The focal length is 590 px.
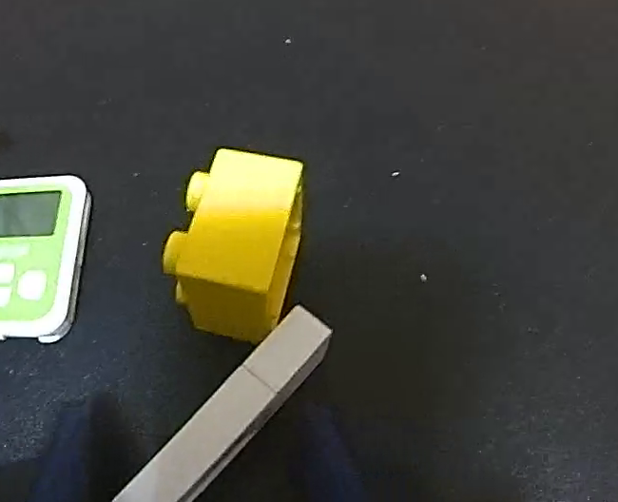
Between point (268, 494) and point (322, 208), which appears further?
point (322, 208)

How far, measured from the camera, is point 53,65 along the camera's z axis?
7.19 inches

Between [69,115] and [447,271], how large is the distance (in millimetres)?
123

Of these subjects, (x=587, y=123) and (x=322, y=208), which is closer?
(x=322, y=208)

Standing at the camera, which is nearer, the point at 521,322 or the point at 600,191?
the point at 521,322

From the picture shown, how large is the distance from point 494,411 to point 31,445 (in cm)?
11.1

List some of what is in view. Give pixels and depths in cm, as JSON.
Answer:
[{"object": "white stick", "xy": [223, 422], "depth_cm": 10.9}, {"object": "green timer", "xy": [14, 258], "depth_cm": 13.8}, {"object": "black table", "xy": [526, 56], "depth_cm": 19.1}, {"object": "yellow block", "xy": [238, 258], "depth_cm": 11.3}]

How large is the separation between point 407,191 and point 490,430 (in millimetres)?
67

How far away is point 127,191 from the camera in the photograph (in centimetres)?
15.7

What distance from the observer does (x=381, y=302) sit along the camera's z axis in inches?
5.68

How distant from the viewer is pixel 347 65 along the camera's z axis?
0.603 feet

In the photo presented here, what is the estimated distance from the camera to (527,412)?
132mm

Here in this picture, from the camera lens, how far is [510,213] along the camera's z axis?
0.16 metres

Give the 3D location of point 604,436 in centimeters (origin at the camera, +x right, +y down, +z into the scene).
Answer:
(7.7, 4.5, 12.9)

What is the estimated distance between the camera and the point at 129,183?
0.521 ft

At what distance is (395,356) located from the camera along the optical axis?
138 millimetres

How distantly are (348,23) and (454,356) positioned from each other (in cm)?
12.0

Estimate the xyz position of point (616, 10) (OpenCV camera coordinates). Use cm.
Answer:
(13.7, -10.1, 21.2)
